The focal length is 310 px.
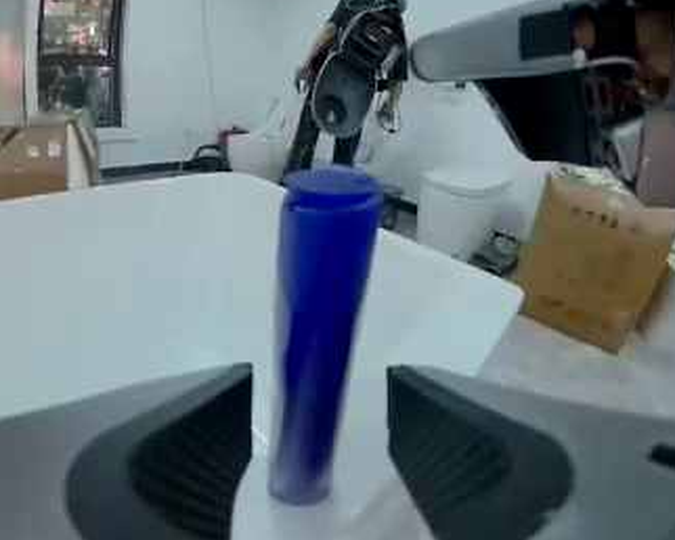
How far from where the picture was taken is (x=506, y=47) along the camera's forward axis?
0.100m

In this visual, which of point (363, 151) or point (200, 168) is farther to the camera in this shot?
point (200, 168)

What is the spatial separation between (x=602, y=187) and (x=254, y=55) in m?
3.344

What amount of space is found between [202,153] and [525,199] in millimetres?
2894

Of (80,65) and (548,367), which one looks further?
(80,65)

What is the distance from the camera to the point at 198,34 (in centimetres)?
236.8

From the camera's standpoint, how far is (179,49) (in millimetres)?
2337

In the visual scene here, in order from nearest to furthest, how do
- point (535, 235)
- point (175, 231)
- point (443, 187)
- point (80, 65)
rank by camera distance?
point (175, 231) < point (535, 235) < point (443, 187) < point (80, 65)

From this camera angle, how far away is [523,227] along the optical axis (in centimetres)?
194.3

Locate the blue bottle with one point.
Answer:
[323, 327]

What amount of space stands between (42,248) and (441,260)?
2.230 ft

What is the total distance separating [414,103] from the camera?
212.8 centimetres

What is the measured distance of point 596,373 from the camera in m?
1.074

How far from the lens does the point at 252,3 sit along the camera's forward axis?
2.514 metres

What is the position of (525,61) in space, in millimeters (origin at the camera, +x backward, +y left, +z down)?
(-99, -77, -81)

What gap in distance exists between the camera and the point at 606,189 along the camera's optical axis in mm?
995

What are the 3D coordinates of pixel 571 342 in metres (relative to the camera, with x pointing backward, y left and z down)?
(-1.213, -1.004, 0.347)

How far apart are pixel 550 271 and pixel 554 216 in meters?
0.230
